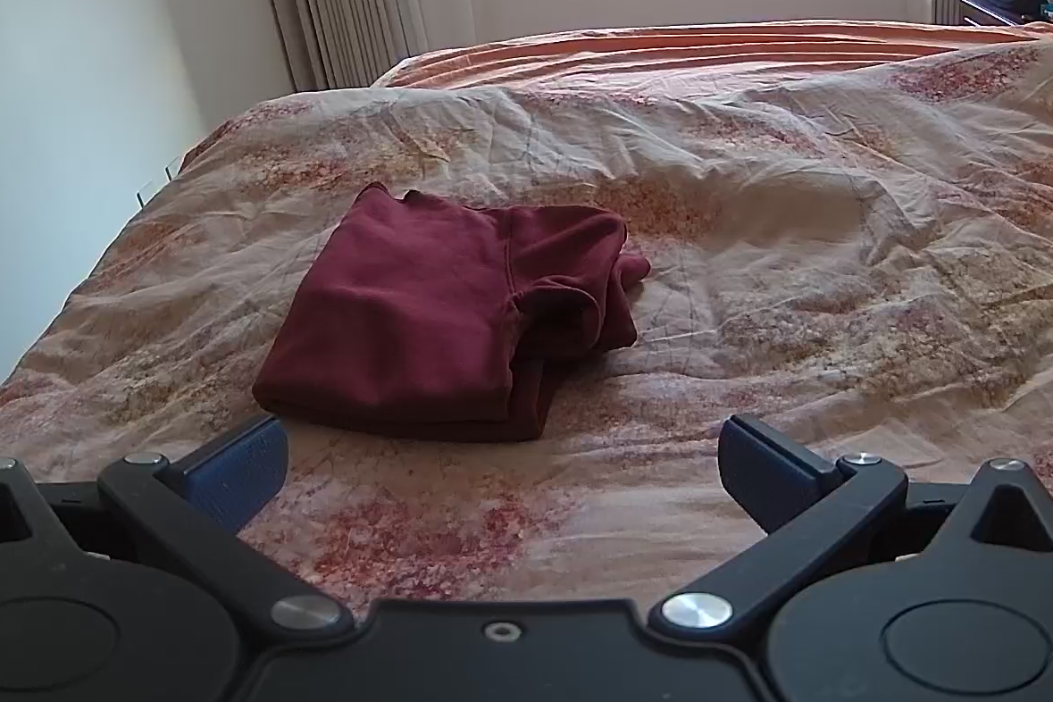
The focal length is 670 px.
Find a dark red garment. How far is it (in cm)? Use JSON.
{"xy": [438, 319], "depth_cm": 48.5}
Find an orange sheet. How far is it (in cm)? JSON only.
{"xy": [640, 61], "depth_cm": 143.7}
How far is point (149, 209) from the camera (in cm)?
78.0
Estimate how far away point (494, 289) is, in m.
0.524
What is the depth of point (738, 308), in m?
0.519
